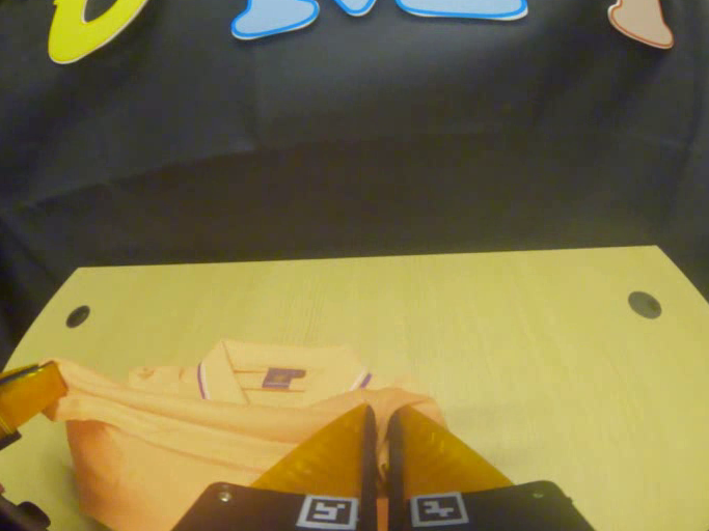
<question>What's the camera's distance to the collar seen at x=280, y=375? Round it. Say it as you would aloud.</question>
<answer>Twenty-nine centimetres.</answer>
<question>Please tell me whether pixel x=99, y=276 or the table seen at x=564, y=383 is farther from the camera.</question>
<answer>Pixel x=99, y=276.</answer>
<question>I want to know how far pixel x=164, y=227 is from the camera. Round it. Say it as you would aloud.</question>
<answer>Forty-five centimetres.</answer>
